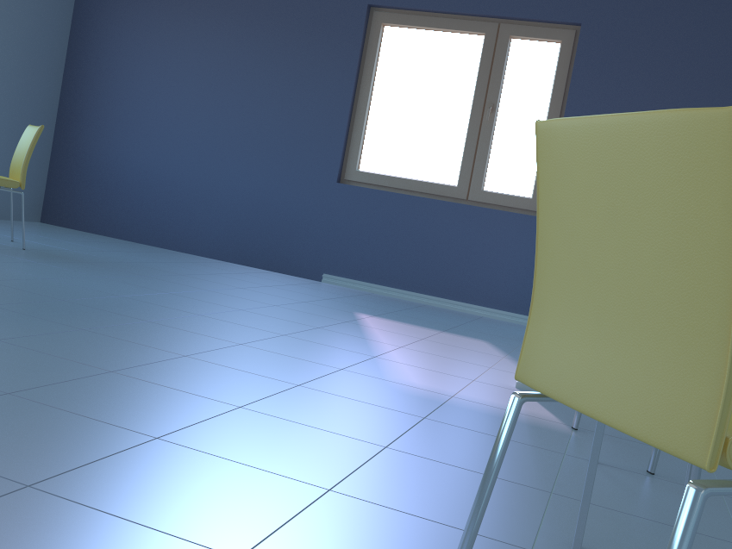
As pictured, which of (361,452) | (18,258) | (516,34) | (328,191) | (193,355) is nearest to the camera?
(361,452)

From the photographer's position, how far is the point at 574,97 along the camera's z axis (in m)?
4.85

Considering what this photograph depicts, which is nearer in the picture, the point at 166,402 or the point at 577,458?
the point at 166,402

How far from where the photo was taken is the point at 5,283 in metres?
3.12

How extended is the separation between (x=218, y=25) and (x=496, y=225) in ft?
8.44

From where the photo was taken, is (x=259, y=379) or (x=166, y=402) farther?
(x=259, y=379)

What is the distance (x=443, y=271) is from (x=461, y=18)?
1.72 metres

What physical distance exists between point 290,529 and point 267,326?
1.96m

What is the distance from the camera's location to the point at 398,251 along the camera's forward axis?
5255 millimetres

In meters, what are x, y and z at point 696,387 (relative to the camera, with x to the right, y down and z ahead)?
(0.35, 0.12, 0.80)

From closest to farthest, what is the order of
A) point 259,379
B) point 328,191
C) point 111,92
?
point 259,379, point 328,191, point 111,92

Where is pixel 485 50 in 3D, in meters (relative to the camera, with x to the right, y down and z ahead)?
(0.80, -1.50, 5.08)

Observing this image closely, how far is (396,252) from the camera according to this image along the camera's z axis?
5.26m

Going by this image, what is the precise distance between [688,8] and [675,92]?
52 cm

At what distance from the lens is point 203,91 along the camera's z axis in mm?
5738

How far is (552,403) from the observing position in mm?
2630

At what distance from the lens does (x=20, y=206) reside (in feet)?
19.7

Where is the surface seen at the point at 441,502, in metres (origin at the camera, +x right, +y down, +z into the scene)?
(0.15, 0.45, 1.51)

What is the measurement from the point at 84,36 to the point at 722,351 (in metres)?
6.23

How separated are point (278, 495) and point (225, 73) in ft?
15.6

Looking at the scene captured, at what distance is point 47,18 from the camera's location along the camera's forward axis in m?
5.89

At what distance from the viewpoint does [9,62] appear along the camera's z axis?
5644 mm

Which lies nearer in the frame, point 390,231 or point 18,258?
point 18,258
